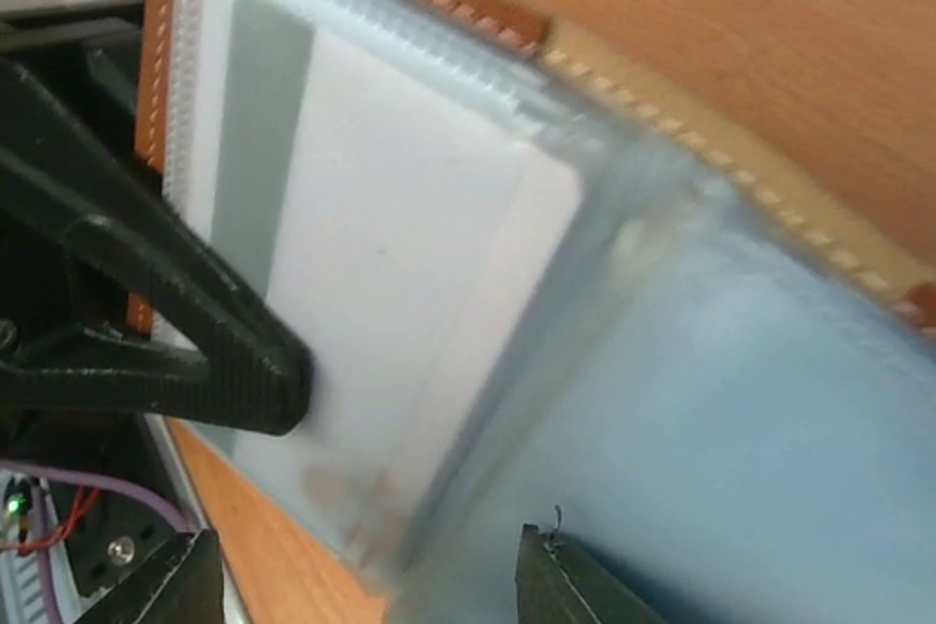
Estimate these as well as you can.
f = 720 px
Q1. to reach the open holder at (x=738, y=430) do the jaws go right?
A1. yes

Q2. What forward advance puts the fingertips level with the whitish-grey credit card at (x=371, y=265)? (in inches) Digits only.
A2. 0.5

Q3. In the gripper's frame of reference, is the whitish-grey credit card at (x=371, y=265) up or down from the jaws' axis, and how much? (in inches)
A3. 1.5 up

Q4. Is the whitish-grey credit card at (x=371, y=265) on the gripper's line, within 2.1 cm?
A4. no

